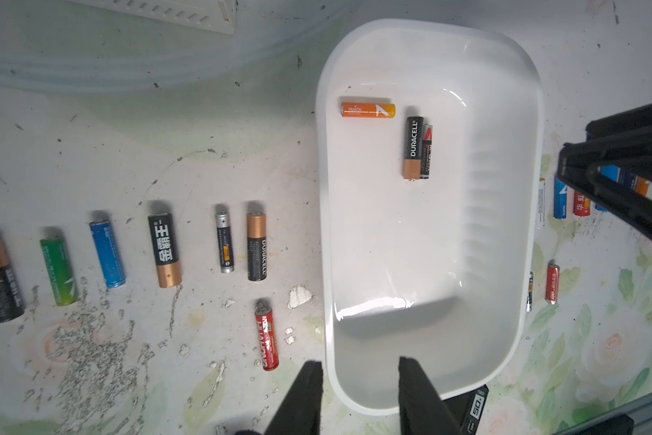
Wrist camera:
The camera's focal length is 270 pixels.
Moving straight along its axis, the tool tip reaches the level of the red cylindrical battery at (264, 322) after 92mm.
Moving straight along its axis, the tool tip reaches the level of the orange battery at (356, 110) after 158mm.
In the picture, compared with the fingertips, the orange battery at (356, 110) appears higher.
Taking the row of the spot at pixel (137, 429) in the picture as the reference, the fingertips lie above it.
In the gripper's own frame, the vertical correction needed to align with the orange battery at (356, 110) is 55mm up.
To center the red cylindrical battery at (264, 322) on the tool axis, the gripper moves 76mm to the left and 86mm down.
